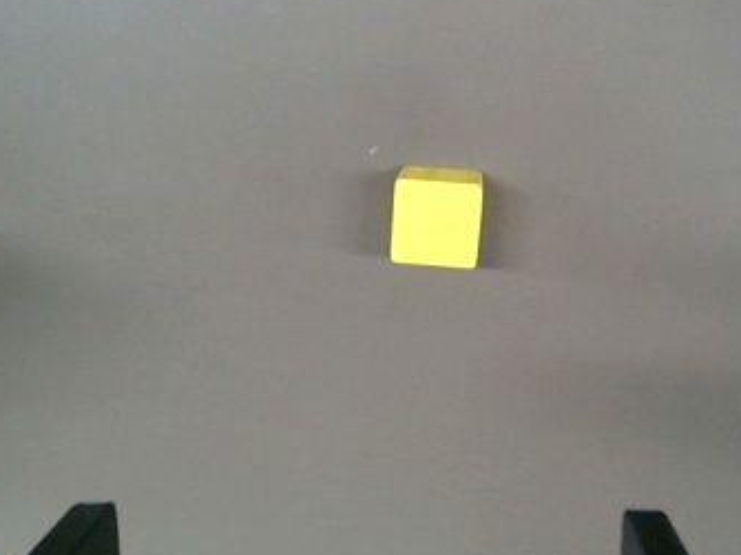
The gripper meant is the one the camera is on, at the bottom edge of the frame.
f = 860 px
How far is the yellow block displaced vertically from the end effector's aim, in the end effector frame (metres)? 0.019 metres up
Sideways, where's the yellow block compared to the fingertips (metres)? 0.015 metres right
Please report the distance between the lens and the yellow block. Use metres. about 0.483 metres
